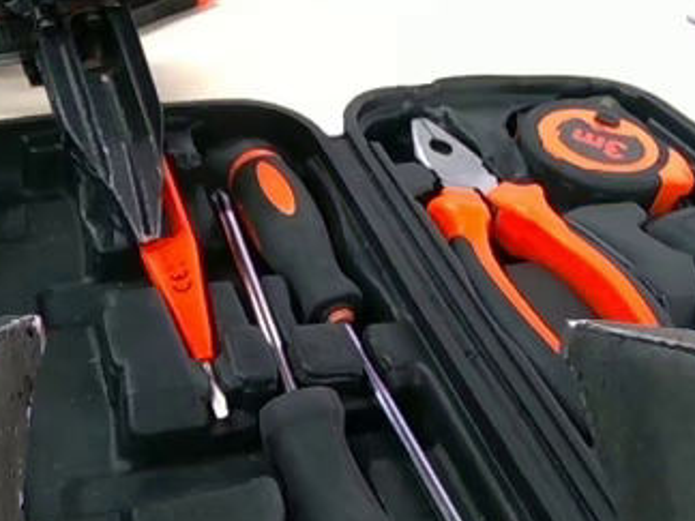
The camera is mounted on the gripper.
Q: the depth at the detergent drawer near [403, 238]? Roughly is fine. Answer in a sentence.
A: I can't tell, because I don't see any detergent drawer.
Q: Could you tell me how far apart the pliers near [539, 228] and pixel [224, 309] really are? Roughly is fine. Tell me briefly.
A: Straight line: 10 cm.
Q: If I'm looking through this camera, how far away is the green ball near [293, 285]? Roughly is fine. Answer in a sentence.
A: I'd need a view that shows the green ball, and this one doesn't.
